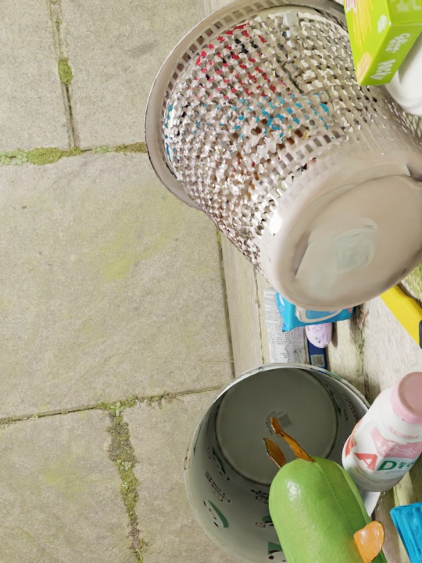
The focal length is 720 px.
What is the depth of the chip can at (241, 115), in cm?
87.1
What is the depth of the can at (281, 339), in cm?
107.0
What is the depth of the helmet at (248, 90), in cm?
108.8
